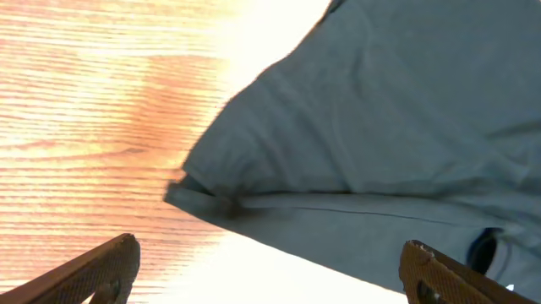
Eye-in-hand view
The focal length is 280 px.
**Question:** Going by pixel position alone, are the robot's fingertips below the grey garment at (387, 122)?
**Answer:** Yes

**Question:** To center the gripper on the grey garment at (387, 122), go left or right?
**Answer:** Right

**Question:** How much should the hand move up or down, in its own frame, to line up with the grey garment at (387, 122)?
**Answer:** Down by 0.8 inches

